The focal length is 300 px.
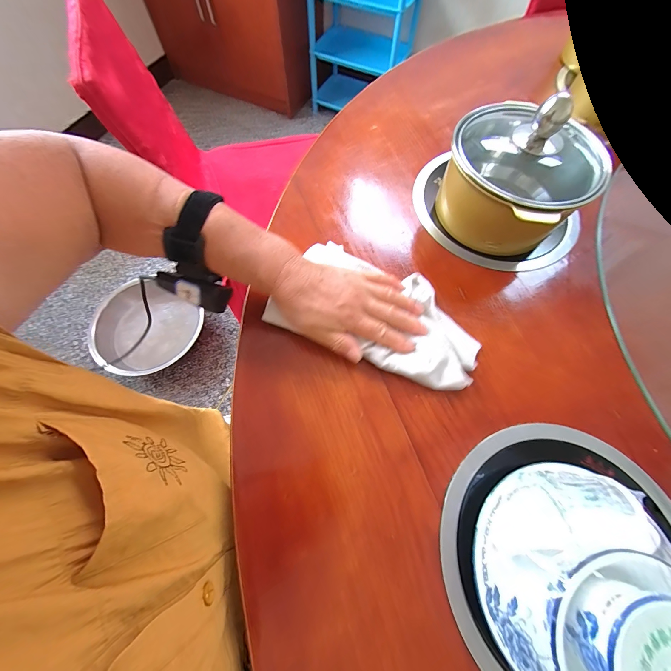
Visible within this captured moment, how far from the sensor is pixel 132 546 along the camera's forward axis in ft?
0.573

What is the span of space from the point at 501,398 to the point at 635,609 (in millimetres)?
160

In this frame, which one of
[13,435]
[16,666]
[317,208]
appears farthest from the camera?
[317,208]

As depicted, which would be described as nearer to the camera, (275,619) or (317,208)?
(275,619)

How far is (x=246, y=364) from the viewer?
313 millimetres

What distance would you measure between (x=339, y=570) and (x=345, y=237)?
34.5 cm

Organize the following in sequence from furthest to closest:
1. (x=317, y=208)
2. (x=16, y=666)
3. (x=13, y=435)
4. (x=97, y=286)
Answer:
(x=97, y=286)
(x=317, y=208)
(x=13, y=435)
(x=16, y=666)

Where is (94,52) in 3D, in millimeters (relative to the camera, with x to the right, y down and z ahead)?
(-326, -384, 404)

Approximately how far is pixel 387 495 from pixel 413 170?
1.389 ft

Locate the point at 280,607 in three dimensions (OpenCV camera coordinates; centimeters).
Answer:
(-4.4, 21.6, 23.8)

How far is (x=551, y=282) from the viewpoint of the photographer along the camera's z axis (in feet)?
1.198

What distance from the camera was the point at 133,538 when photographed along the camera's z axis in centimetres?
17.2

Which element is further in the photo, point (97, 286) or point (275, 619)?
point (97, 286)

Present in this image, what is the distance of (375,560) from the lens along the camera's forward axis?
24.7cm

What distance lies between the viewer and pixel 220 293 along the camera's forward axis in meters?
0.303

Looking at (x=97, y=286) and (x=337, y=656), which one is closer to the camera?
(x=337, y=656)

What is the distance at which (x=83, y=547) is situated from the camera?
157mm

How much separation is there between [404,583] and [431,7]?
1.987m

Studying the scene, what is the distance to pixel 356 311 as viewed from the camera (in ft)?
0.962

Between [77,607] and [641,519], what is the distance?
0.357m

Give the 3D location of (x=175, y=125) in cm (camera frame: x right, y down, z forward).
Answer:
(-38.6, -50.8, 72.2)

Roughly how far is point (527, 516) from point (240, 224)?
347mm

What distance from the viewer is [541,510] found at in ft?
0.777
